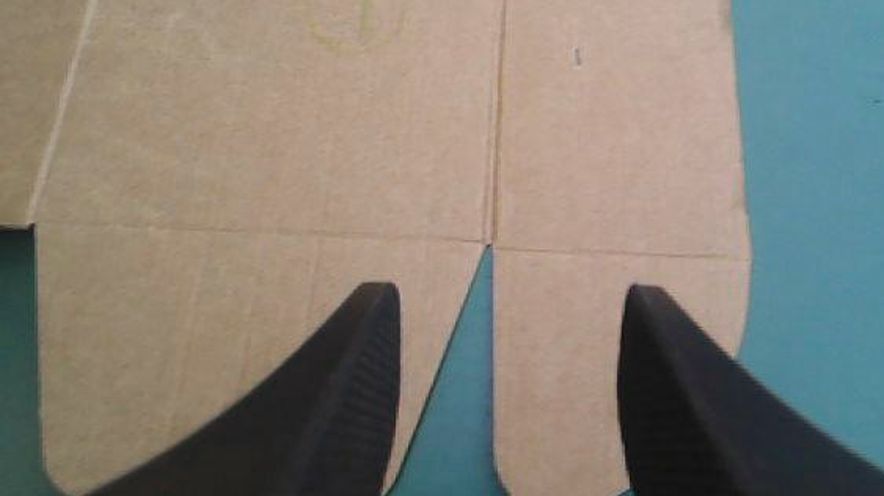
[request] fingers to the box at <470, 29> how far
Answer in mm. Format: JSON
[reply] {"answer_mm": 238}
